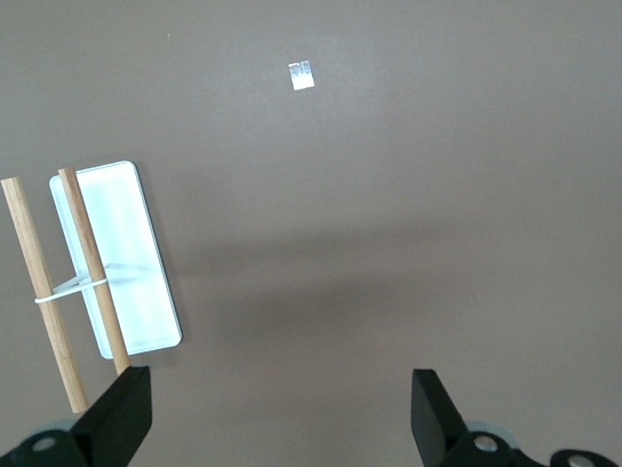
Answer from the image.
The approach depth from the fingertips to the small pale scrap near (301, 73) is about 0.37 meters.
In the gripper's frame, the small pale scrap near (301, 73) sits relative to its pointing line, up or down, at 0.19 meters up.
